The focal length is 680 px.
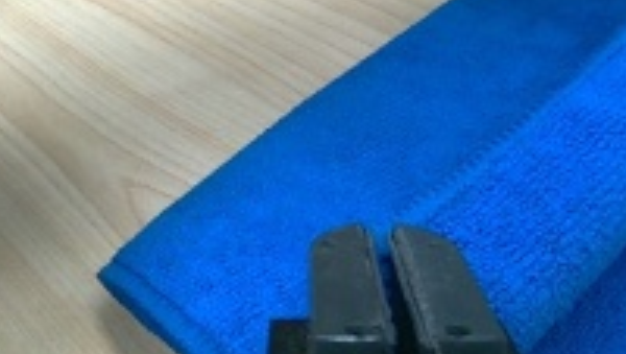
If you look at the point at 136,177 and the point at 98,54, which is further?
the point at 98,54

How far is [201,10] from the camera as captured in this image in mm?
291

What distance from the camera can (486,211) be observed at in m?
0.12

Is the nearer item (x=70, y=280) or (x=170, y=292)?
(x=170, y=292)

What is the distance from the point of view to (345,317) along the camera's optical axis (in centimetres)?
8.0

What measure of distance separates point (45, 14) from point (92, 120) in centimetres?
8.5

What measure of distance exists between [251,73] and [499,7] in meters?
0.09

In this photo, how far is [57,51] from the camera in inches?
11.20

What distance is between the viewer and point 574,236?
0.12 m

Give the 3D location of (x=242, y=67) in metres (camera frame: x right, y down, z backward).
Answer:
(-0.026, -0.041, -0.260)

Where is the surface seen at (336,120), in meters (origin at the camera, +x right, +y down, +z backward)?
(0.008, -0.018, -0.221)

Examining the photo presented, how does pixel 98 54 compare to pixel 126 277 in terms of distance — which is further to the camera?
pixel 98 54

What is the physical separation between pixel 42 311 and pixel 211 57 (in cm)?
11.9

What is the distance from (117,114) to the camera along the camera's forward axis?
0.25m

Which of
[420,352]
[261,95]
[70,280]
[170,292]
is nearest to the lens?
[420,352]

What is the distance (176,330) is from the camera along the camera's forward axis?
16.2 centimetres

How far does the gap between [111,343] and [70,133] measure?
0.09 meters

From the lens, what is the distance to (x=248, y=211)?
193 millimetres

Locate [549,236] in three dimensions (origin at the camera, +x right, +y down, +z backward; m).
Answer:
(0.042, 0.011, -0.119)

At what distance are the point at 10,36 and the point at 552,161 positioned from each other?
0.809 feet

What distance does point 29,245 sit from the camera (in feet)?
0.69

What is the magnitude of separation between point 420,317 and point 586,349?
98 mm

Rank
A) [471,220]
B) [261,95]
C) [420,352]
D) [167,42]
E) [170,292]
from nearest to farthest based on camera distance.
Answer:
[420,352]
[471,220]
[170,292]
[261,95]
[167,42]
